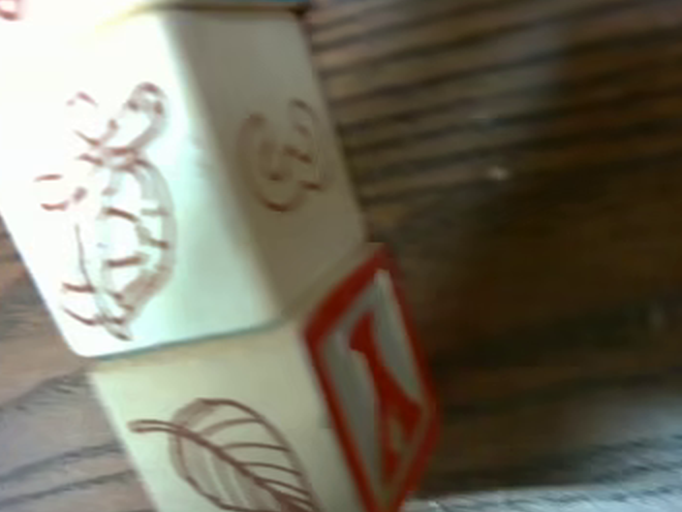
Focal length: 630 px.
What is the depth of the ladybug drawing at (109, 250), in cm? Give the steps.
Actual span ≈ 2.5 cm
Edge pixels: (98, 103), (117, 339)
Span in pixels = sqrt((117 - 98)^2 + (339 - 103)^2) = 237 px
Depth = focal length * actual span / span in pixels = 630 * 2.5 / 237 = 6.6 cm
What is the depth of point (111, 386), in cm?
7.5
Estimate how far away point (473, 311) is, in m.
0.089
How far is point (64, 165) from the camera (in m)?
0.063
